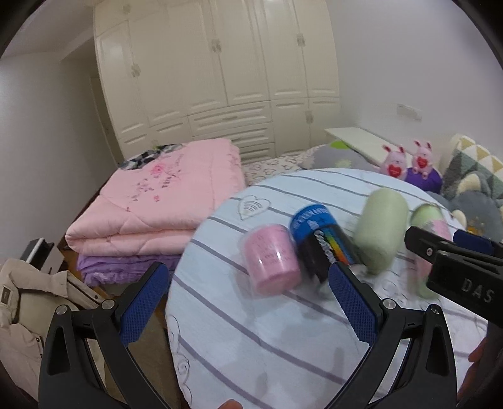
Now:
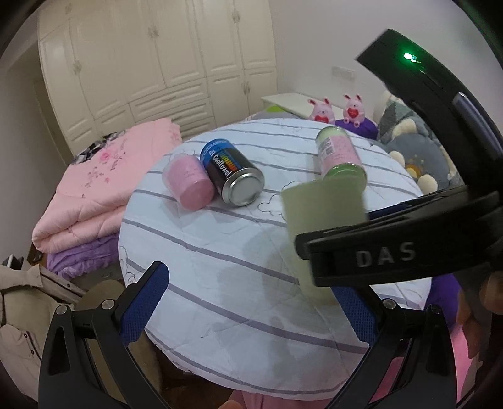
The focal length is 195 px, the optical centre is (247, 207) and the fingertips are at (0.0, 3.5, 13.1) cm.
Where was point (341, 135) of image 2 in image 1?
[441, 219]
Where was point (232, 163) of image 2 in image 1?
[340, 251]
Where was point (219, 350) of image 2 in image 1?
out of view
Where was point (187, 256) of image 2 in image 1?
[259, 355]
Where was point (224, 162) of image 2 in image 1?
[331, 247]
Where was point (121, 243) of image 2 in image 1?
[171, 310]
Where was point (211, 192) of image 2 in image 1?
[298, 276]
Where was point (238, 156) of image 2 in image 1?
[345, 240]
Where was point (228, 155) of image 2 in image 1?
[335, 237]
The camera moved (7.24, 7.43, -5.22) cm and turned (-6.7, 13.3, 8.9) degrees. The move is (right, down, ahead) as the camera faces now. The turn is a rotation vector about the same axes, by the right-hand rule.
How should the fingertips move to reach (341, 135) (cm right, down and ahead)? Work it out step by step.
Match in image 1: (441, 219)
Lens distortion: too large to triangulate
Estimated depth ≈ 28.2 cm
Right of the camera ≈ 15.9 cm
Down from the camera ≈ -12.0 cm
Offset = (right, down, depth) - fingertips = (15.9, -12.0, 28.2) - (0.0, 3.5, 13.1) = (15.9, -15.5, 15.1) cm
Would the fingertips close on that exact spot? no
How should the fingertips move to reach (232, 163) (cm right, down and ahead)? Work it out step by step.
Match in image 1: (340, 251)
Lens distortion: too large to triangulate
Estimated depth ≈ 25.8 cm
Right of the camera = (x - centre x) · depth / focal length = (232 - 247) · 25.8 / 195 = -2.0 cm
Down from the camera = (y - centre y) · depth / focal length = (163 - 207) · 25.8 / 195 = -5.8 cm
Offset = (right, down, depth) - fingertips = (-2.0, -5.8, 25.8) - (0.0, 3.5, 13.1) = (-2.0, -9.3, 12.7) cm
Would the fingertips close on that exact spot? no
